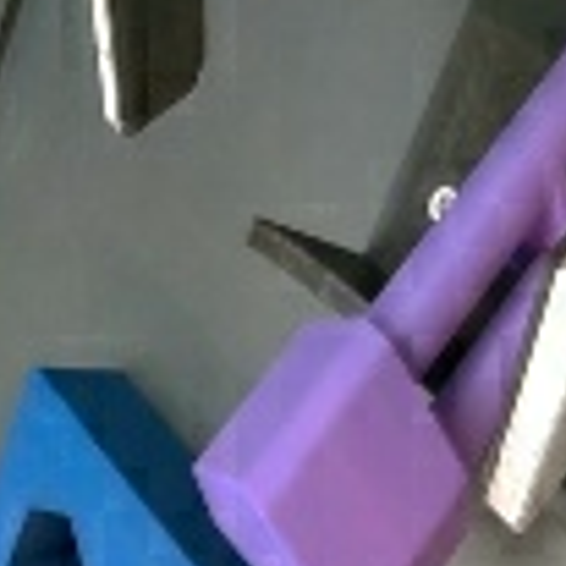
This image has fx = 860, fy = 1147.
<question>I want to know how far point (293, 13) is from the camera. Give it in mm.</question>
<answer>Approximately 336 mm</answer>
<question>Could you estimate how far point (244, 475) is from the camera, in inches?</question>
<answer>Approximately 7.1 in</answer>
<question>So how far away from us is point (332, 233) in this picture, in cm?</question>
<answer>Approximately 31.9 cm</answer>
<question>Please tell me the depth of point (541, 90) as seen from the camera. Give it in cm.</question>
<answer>Approximately 22.1 cm</answer>
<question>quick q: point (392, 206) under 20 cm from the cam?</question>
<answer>No</answer>
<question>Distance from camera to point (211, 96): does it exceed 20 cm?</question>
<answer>Yes</answer>
